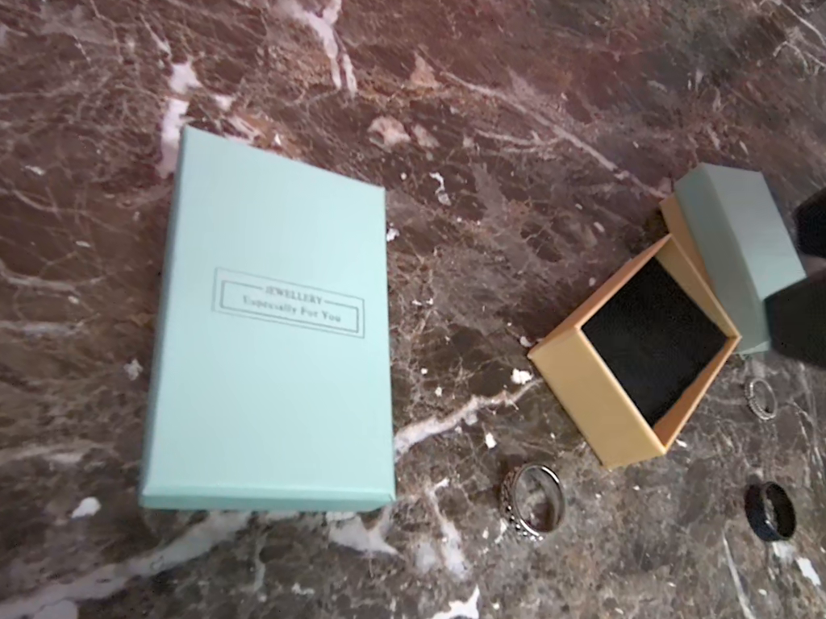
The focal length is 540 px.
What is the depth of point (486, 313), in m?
0.191
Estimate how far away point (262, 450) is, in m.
0.112
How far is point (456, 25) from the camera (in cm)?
23.1
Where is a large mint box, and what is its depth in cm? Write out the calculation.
Position in the image: (269, 322)
Edges: (265, 511), (300, 162)
Apparent size = sqrt((300 - 265)^2 + (511 - 162)^2) = 351 px
True size: about 8.1 cm
Depth = focal length * true size / apparent size = 540 * 8.1 / 351 = 12.5 cm
